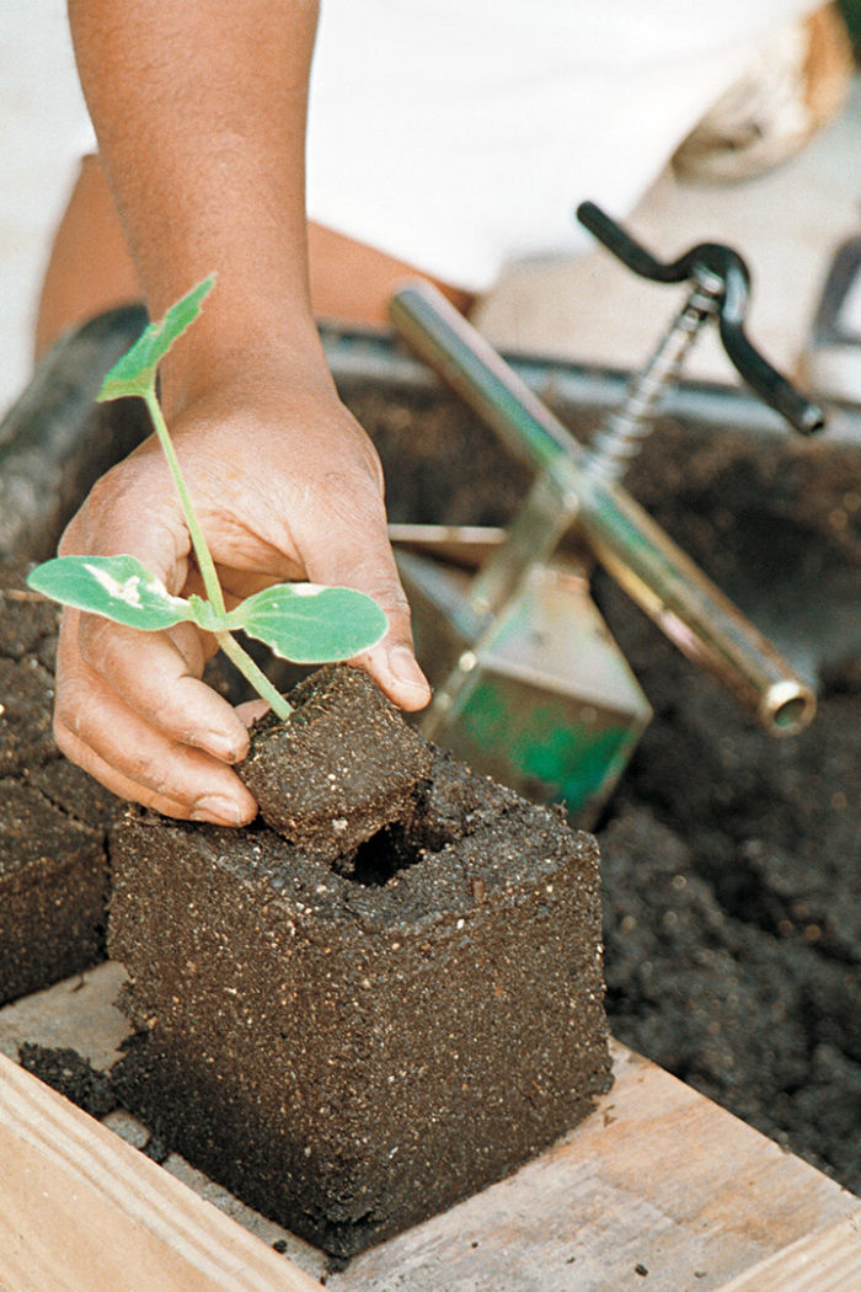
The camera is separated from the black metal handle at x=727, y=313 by 25 in.
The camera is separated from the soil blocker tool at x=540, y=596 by 30 in.
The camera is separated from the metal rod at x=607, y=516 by 29 in.
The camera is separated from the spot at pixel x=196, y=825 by 19 in.
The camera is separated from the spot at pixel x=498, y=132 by 35 in.
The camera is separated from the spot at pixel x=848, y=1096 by 24 in.
